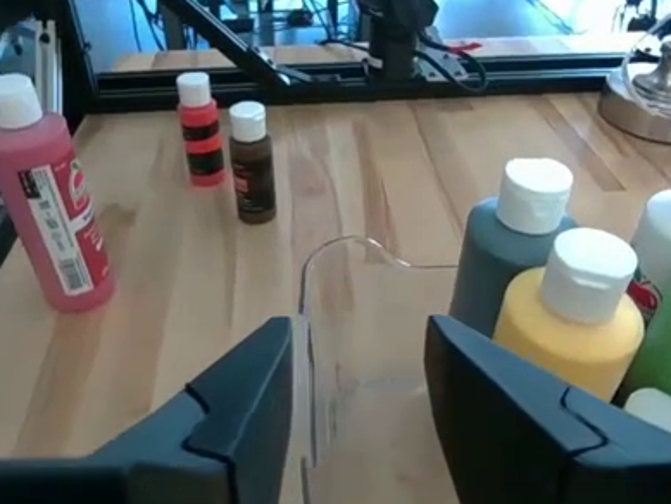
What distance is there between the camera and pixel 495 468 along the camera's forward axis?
0.253 ft

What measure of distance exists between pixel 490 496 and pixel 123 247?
424 millimetres

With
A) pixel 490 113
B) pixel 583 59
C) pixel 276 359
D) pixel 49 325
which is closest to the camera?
pixel 276 359

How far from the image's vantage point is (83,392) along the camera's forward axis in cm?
34.5

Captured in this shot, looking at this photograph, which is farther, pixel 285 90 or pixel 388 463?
pixel 285 90

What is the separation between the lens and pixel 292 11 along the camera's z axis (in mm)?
2738

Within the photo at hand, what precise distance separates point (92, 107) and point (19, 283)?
0.28 m

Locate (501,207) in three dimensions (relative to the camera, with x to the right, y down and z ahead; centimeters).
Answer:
(7.0, -1.9, 24.1)

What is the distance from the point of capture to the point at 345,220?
0.48 metres

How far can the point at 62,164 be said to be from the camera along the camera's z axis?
33.3 centimetres

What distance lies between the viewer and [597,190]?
51.4 centimetres

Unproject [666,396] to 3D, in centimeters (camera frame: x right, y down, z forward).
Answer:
(13.2, 5.7, 22.7)

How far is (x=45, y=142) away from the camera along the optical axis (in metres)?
0.32

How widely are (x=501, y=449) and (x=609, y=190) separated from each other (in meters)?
0.50

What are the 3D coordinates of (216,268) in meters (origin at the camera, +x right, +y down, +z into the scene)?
(-0.093, 0.013, 0.435)

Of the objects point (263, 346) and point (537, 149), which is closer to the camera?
point (263, 346)

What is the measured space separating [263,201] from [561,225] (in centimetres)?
27.3

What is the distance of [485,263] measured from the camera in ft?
0.80

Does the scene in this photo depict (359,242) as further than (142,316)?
Yes

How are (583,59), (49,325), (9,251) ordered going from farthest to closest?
1. (583,59)
2. (9,251)
3. (49,325)

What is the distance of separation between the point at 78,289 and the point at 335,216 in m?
0.21

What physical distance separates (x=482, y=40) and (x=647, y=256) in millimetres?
567

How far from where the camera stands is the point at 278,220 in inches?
18.99
